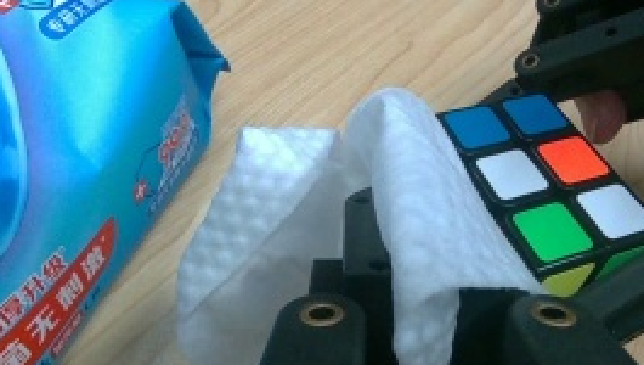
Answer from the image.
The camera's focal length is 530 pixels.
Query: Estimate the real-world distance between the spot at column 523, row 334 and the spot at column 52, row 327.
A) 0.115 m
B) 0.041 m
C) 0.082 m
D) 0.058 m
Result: A) 0.115 m
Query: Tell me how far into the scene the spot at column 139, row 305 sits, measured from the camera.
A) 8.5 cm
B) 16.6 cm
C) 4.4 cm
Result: B) 16.6 cm
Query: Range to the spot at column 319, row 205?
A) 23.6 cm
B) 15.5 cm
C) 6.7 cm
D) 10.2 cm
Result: D) 10.2 cm
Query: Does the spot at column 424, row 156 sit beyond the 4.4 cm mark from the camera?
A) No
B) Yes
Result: B) Yes
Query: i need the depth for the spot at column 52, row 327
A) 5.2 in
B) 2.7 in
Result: A) 5.2 in
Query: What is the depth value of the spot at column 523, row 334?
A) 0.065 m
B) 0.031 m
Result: A) 0.065 m
